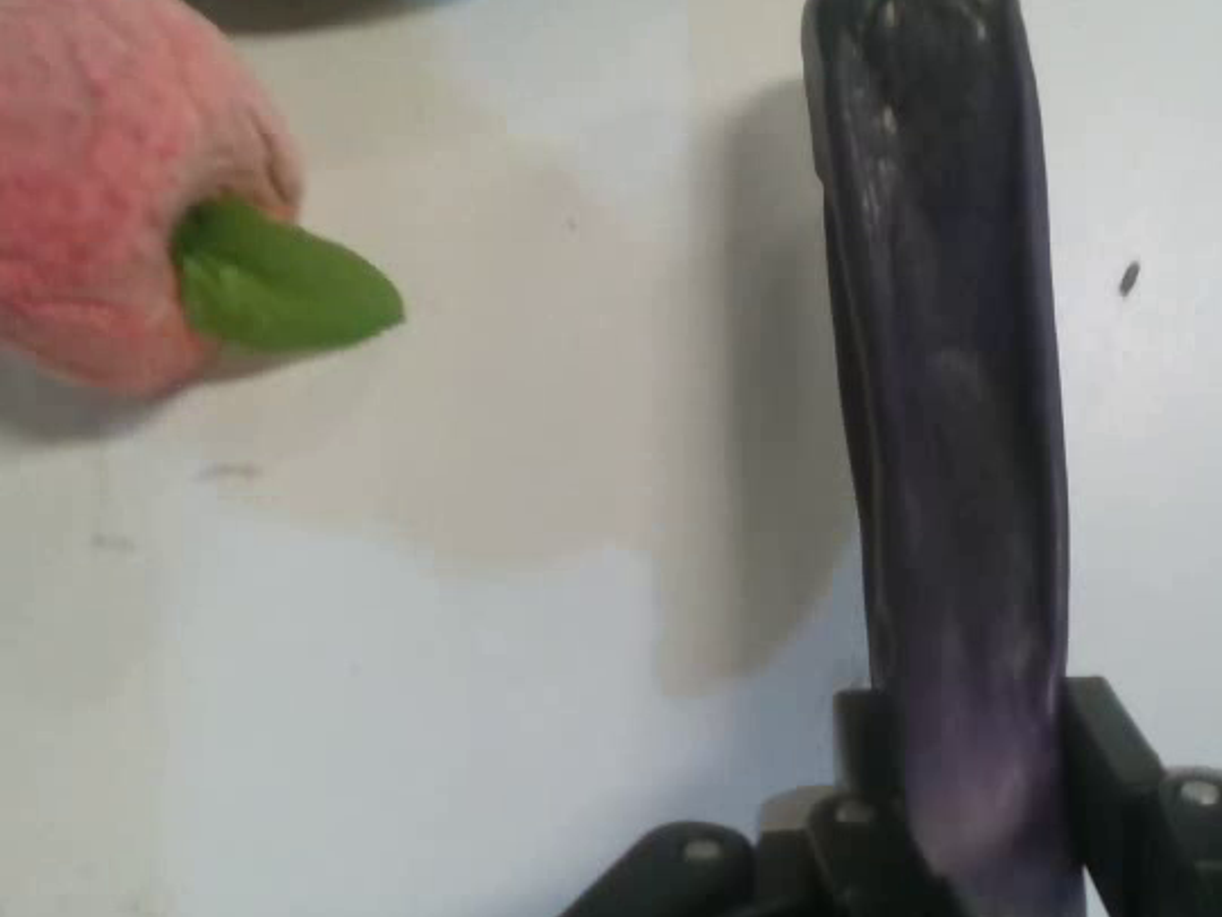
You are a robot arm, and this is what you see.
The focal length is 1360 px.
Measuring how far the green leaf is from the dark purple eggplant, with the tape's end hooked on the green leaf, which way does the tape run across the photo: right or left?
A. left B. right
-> B
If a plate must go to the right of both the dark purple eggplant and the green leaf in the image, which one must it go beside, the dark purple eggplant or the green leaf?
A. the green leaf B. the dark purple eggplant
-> B
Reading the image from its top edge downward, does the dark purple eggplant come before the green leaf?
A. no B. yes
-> B
